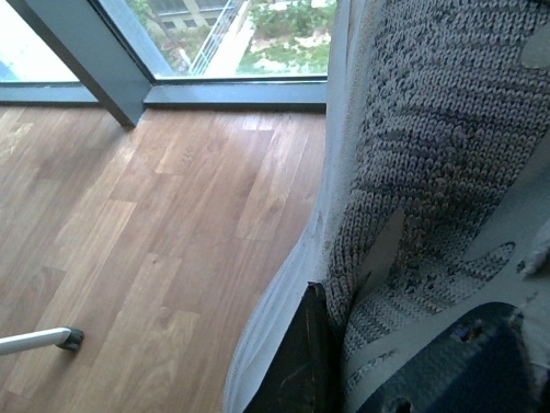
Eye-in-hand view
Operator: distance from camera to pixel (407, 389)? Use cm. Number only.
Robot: 6.3
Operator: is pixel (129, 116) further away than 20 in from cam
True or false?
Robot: true
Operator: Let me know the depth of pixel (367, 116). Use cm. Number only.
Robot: 9.4
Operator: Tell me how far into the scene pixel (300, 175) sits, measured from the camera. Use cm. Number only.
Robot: 104.2
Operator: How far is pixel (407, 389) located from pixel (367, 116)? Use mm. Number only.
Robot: 56
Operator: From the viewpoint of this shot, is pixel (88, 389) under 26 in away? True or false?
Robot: false
